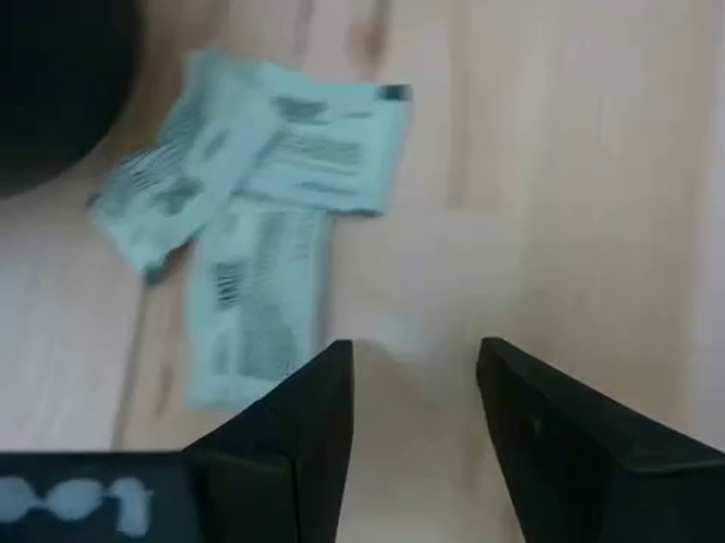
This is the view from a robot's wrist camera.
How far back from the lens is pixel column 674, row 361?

Estimated at 10.1 cm.

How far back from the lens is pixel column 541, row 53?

Estimated at 11.5 cm.

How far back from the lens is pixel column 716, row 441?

Estimated at 9.7 cm.

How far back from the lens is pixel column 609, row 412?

Estimated at 6.8 cm.

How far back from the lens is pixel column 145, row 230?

Estimated at 12.8 cm.

